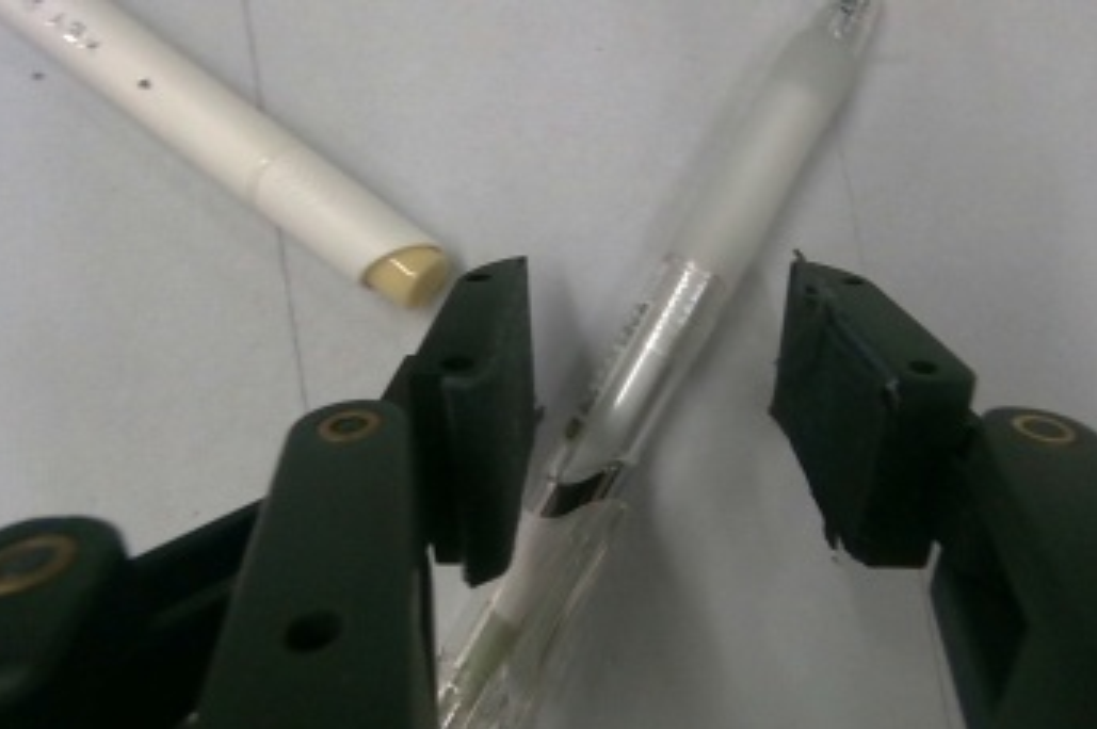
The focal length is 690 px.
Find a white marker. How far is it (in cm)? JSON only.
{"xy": [222, 145], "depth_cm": 10.7}
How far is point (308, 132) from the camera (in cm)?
11.3
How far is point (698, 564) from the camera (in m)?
0.11
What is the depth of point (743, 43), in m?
0.11
